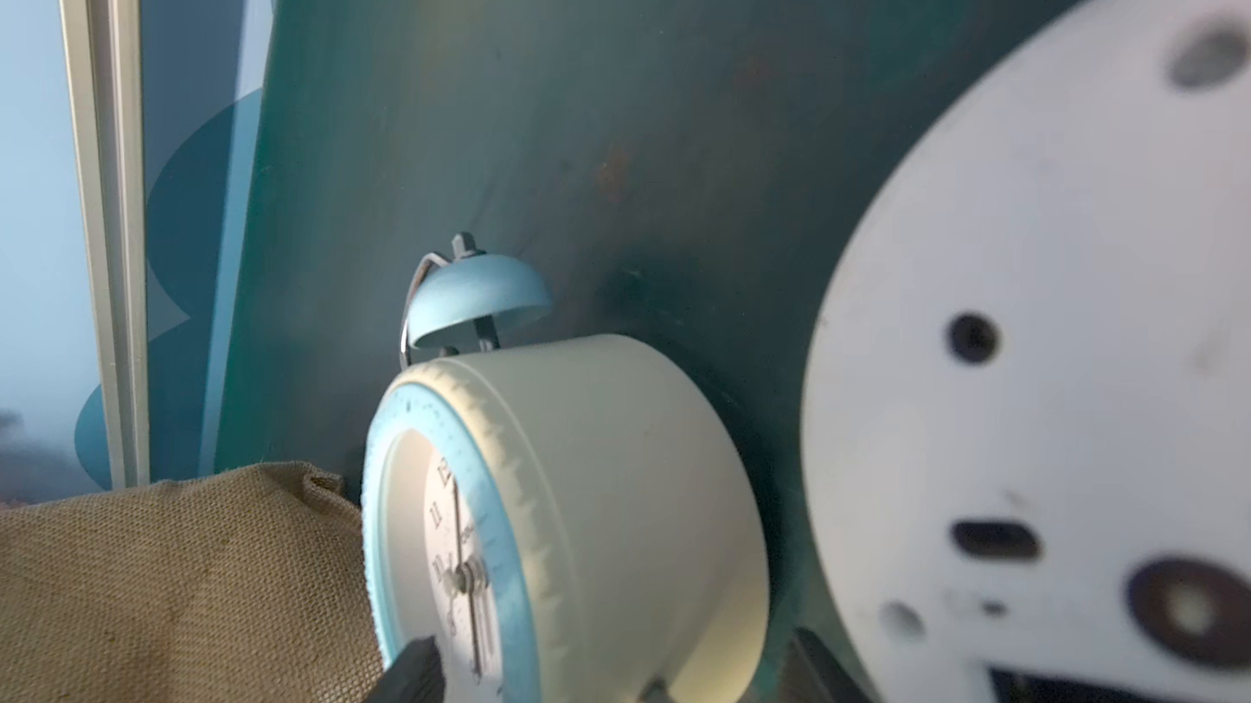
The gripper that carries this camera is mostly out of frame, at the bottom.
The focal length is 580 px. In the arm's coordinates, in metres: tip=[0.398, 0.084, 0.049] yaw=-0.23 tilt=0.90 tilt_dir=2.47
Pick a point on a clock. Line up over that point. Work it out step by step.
Clock: pixel (574, 575)
Spot straight below the gripper: (595, 691)
Offset right in the image: about -0.001 m
Offset up in the image: about 0.020 m
Image right, in the arm's axes = (cos(yaw), sin(yaw)) = (cos(-0.23), sin(-0.23)) = (0.974, -0.228)
Image up, in the arm's axes = (-sin(yaw), cos(yaw)) = (0.228, 0.974)
Move = offset right * image right + offset up * image up = -0.001 * (0.974, -0.228) + 0.020 * (0.228, 0.974) = (0.004, 0.020) m
New position = tip + move = (0.398, 0.084) + (0.004, 0.020) = (0.402, 0.104) m
Distance to move = sqrt(0.004^2 + 0.020^2) = 0.02040 m
Lined up before the move (within 0.02 m)? 0.02040 >= 0.02, so no
